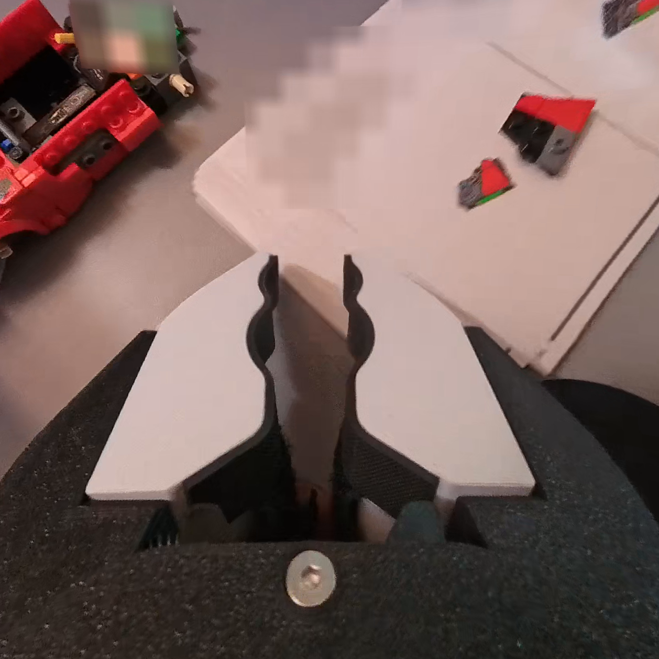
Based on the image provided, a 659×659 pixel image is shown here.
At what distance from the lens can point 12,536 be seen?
0.060 metres

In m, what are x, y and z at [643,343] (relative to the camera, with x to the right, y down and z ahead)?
(0.105, 0.003, 0.148)

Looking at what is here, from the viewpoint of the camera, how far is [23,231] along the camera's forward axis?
0.153m

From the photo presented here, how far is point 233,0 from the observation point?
6.39 inches

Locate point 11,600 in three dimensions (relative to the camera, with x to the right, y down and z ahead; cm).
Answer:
(-3.9, 3.3, 5.4)

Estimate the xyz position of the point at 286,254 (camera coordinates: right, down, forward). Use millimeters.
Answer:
(-16, -29, 152)

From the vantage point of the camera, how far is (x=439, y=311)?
100 millimetres

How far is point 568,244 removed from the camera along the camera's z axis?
151 millimetres

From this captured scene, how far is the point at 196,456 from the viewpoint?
7.0 centimetres

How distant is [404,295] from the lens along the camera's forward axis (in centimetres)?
10.5

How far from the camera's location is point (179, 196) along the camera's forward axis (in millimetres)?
155

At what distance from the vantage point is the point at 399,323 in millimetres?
96
